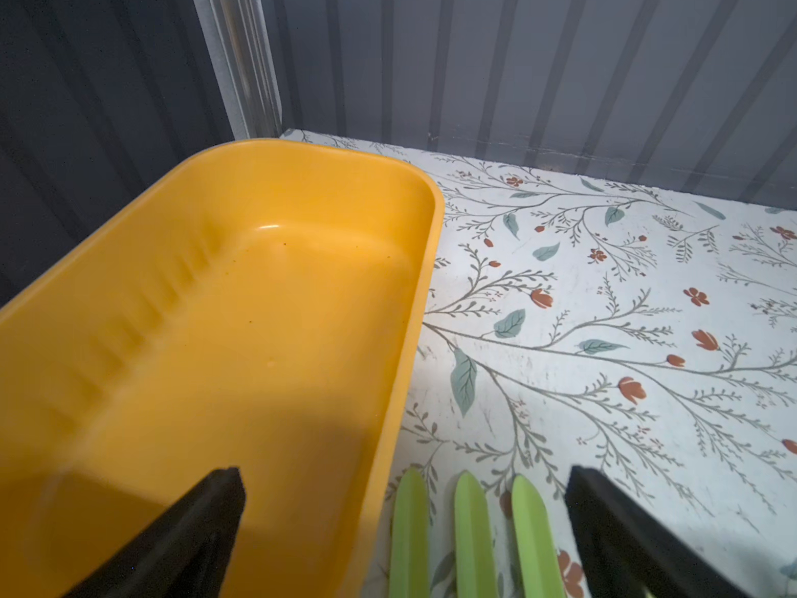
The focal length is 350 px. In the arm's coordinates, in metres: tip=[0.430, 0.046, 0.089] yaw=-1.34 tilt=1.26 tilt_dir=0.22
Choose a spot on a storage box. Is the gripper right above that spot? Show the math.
Storage box: pixel (414, 314)
Going straight down, the gripper lands at: (392, 547)
Gap right in the image ≈ 0.007 m
Gap up in the image ≈ 0.064 m
Image right, in the arm's axes = (cos(yaw), sin(yaw)) = (cos(-1.34), sin(-1.34)) = (0.229, -0.973)
Image up, in the arm's axes = (-sin(yaw), cos(yaw)) = (0.973, 0.229)
Move = gap right * image right + gap up * image up = 0.007 * (0.229, -0.973) + 0.064 * (0.973, 0.229) = (0.064, 0.008) m
Target = tip + move = (0.430, 0.046) + (0.064, 0.008) = (0.494, 0.054) m
Length of the move = sqrt(0.064^2 + 0.008^2) = 0.064 m
Lined up (within 0.02 m)? 0.064 >= 0.02, so no
